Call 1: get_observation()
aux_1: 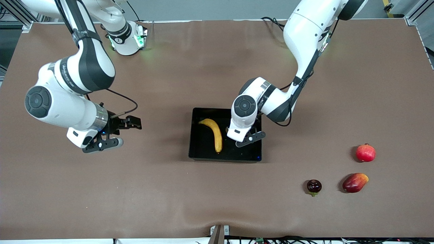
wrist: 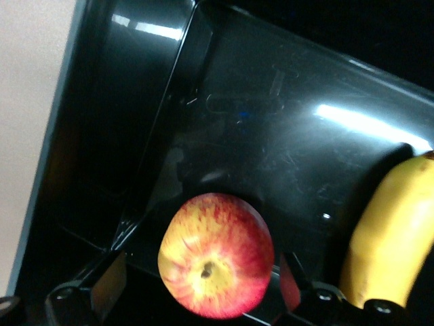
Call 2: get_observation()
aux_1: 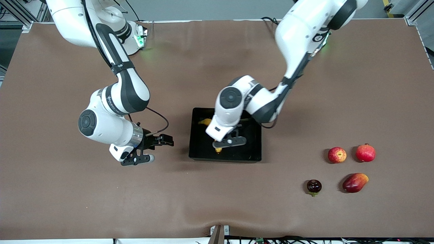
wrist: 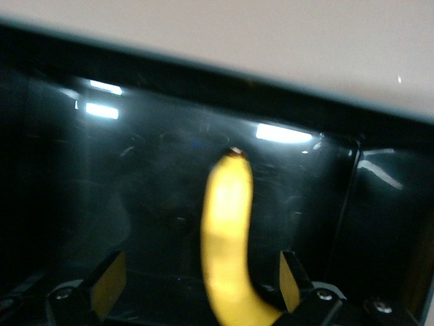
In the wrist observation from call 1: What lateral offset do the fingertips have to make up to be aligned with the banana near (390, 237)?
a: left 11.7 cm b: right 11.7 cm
b
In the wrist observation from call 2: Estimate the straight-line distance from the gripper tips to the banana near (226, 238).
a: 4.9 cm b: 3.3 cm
a
